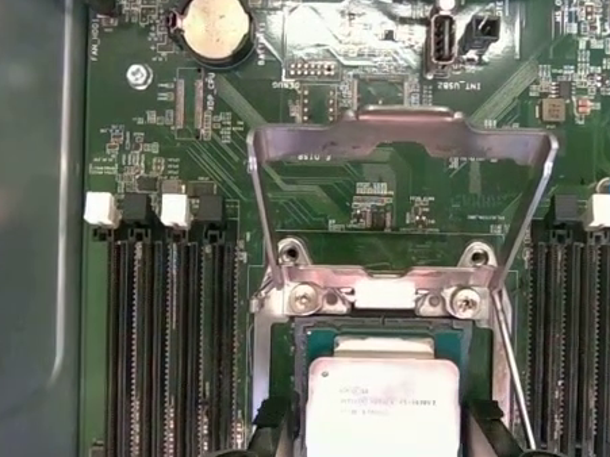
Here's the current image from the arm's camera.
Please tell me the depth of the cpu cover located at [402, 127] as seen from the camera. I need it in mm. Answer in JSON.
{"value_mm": 92}
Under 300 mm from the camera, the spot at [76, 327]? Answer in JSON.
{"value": true}
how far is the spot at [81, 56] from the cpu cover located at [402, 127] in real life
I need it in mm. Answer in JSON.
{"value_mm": 115}
